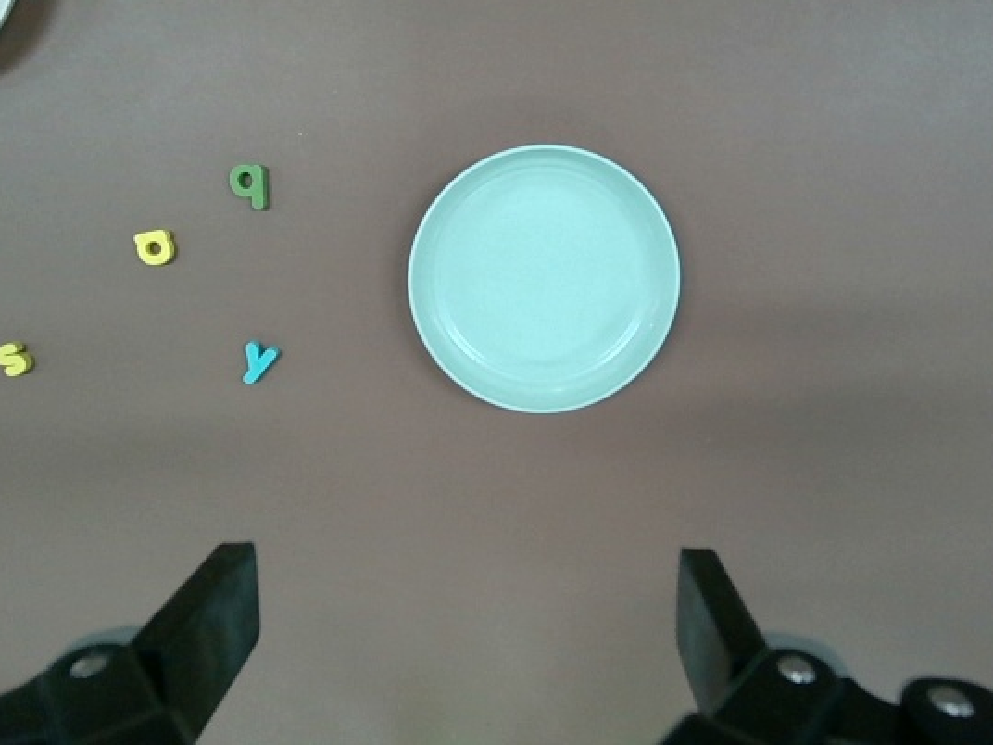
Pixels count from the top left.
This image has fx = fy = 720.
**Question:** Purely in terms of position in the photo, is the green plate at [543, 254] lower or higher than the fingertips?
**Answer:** Higher.

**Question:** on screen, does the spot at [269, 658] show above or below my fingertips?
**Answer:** Below.

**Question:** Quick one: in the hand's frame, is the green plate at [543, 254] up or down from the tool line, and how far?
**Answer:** Up by 0.052 metres.

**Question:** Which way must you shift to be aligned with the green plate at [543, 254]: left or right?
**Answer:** Right.

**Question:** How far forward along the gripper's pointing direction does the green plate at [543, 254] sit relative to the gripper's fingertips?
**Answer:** 0.386 metres.

